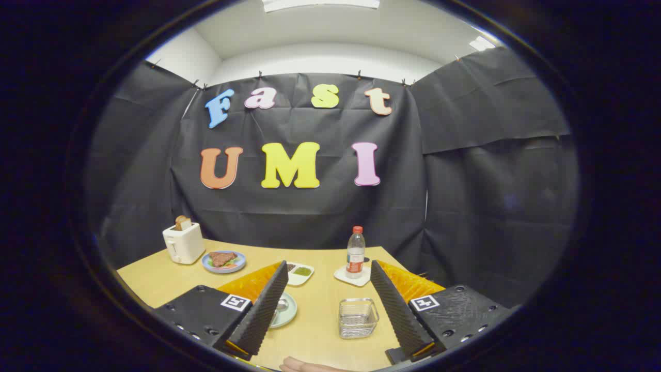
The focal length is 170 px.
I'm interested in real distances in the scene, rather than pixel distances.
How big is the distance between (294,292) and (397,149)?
1.076m

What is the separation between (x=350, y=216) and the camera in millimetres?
1012

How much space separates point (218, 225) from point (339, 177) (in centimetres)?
86.0

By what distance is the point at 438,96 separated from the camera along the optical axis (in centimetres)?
77.5

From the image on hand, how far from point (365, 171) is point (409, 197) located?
351 mm

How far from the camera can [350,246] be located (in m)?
0.526

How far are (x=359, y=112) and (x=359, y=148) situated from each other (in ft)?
1.006

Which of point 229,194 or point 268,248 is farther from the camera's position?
point 229,194

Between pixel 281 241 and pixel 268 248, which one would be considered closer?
pixel 268 248

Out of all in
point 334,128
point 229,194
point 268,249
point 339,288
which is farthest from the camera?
point 334,128

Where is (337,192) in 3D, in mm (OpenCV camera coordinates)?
(13, 19, 1003)

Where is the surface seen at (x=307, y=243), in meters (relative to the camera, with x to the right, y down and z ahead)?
(-0.169, 0.374, 0.960)

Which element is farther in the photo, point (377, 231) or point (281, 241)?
point (377, 231)

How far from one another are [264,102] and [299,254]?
43.79 inches

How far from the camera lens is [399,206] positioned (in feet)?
3.347

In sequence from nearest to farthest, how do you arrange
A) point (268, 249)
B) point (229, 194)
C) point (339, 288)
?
point (339, 288) → point (268, 249) → point (229, 194)

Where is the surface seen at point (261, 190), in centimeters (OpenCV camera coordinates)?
(-44.0, 0.2, 92.9)

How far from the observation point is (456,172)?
753 mm

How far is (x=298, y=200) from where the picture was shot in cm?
96.8

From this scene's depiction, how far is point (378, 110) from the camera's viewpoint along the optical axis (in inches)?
40.78

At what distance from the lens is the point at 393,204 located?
1.024 meters

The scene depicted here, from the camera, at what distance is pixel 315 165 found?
994 millimetres

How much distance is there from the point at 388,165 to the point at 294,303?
39.28 inches
